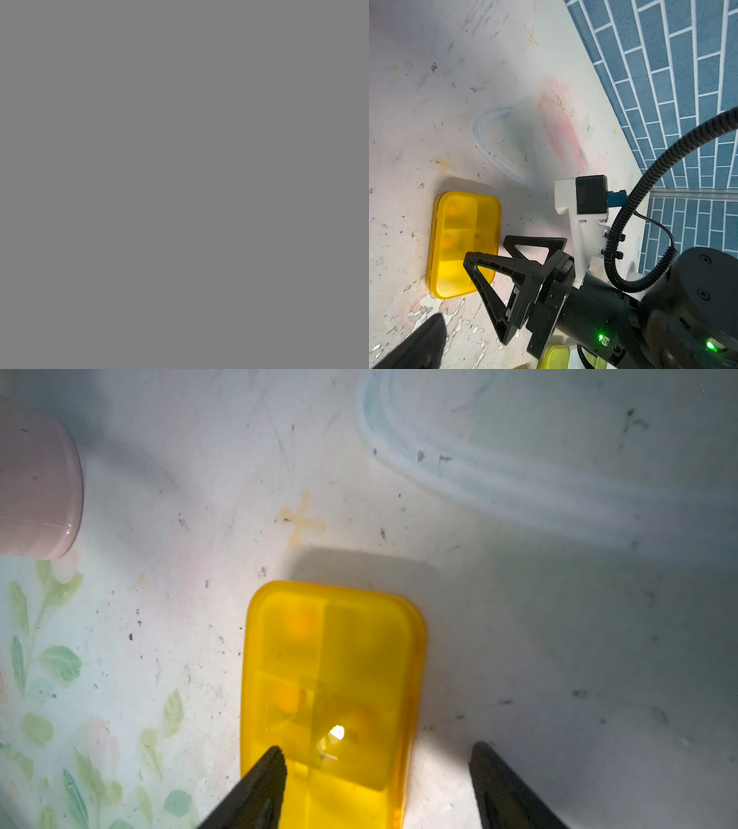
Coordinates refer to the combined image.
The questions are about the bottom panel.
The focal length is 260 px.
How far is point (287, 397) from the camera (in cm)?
11.6
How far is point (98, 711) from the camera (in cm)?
18.2
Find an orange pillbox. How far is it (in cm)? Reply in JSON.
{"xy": [331, 655], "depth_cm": 10.2}
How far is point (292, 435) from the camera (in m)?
0.116
